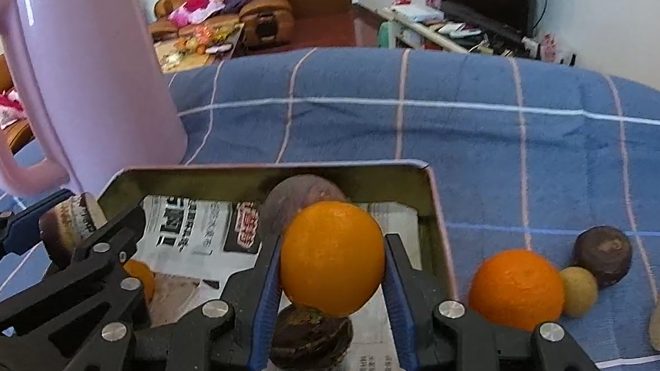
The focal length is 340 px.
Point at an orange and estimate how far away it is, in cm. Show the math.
Pixel: (332, 245)
Opposite edges: (329, 315), (336, 201)
Apparent span = √((336 − 329)² + (315 − 201)²) = 114 px
Physical span ≈ 3.6 cm
Depth = focal length × physical span / apparent span = 340 × 3.6 / 114 = 10.7 cm
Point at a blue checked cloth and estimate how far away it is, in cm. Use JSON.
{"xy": [537, 154], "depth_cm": 20.7}
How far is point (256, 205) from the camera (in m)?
0.213
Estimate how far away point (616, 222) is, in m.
0.168
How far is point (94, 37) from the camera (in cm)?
19.1
